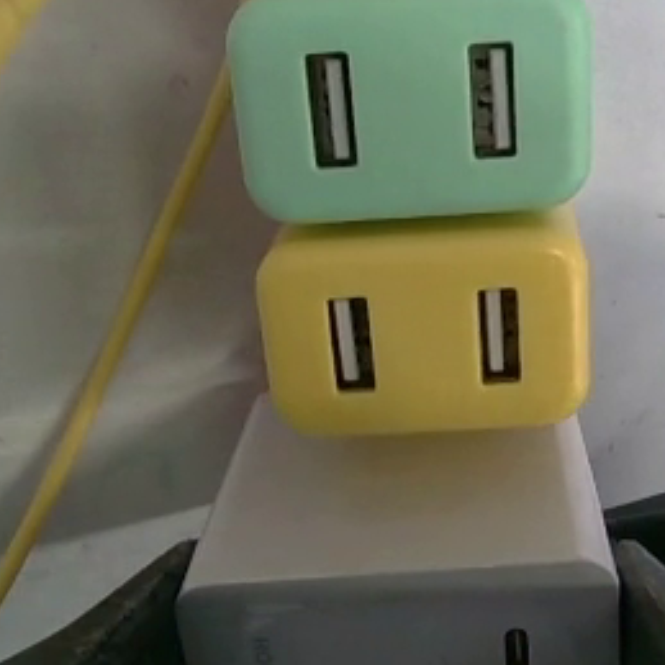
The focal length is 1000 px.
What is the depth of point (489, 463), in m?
0.14
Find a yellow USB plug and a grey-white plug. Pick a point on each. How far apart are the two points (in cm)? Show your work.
Yellow USB plug: pixel (422, 327), depth ≈ 11.9 cm
Grey-white plug: pixel (401, 589), depth ≈ 11.8 cm
Gap in the image plane ≈ 3.1 cm
Depth gap = 11.9 − 11.8 = 0.1 cm
Total distance = √(gap in the image plane² + depth gap²) = √(3.1² + 0.1²) = 3.1 cm
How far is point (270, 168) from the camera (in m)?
0.11
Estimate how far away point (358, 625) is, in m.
0.12
